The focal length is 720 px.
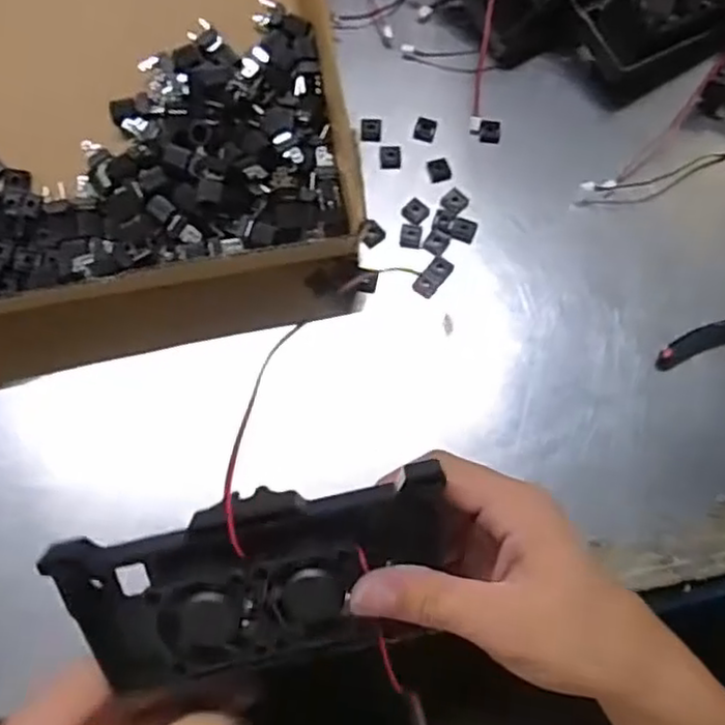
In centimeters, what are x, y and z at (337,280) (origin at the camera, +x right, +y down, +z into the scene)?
(-1.5, -4.9, 43.8)

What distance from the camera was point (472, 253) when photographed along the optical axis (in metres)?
0.43

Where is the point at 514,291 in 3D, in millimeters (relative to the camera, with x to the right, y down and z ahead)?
(90, -42, 425)

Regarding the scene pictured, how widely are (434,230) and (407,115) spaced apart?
84 millimetres

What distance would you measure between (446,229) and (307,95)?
0.11 m

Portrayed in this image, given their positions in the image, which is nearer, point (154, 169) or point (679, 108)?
point (154, 169)

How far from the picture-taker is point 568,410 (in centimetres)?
39.6

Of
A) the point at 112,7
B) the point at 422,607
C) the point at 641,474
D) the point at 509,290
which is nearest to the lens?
the point at 422,607

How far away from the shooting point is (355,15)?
49.3 cm

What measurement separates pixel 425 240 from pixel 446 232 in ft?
0.05

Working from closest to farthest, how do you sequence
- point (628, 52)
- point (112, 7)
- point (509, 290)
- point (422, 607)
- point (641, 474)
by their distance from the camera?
point (422, 607) → point (641, 474) → point (509, 290) → point (628, 52) → point (112, 7)

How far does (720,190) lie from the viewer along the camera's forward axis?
44.9 cm

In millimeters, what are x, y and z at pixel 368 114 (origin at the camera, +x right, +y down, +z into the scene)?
(4, -157, 466)

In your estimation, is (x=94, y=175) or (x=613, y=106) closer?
(x=94, y=175)

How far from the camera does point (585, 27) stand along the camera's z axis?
0.47 metres

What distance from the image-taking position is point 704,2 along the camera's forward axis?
0.47m

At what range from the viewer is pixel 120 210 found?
15.77 inches

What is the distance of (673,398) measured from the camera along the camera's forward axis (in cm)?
40.2

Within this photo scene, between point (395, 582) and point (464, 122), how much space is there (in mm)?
312

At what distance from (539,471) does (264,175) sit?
0.22m

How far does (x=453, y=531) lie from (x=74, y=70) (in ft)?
1.75

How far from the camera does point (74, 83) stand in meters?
0.62

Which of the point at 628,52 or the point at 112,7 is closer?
the point at 628,52
